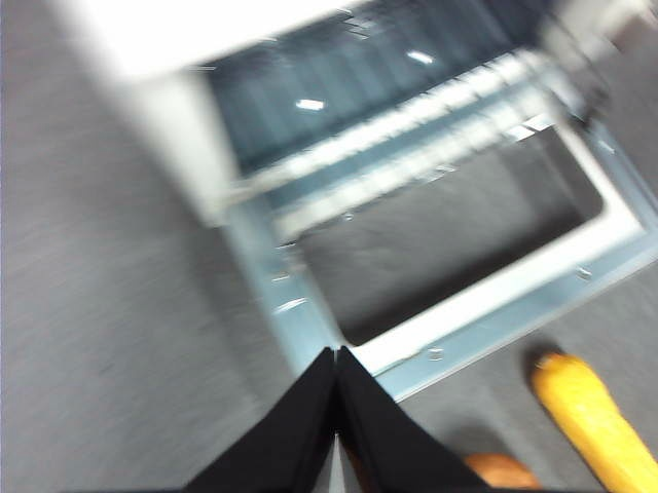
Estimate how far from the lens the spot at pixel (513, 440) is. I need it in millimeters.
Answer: 332mm
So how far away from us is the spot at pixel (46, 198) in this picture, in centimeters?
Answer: 35.7cm
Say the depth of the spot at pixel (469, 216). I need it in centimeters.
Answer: 37.5cm
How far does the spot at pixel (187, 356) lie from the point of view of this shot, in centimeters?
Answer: 33.4cm
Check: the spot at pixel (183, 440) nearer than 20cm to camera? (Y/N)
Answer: N
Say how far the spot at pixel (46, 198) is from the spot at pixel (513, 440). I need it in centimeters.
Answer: 38.8cm
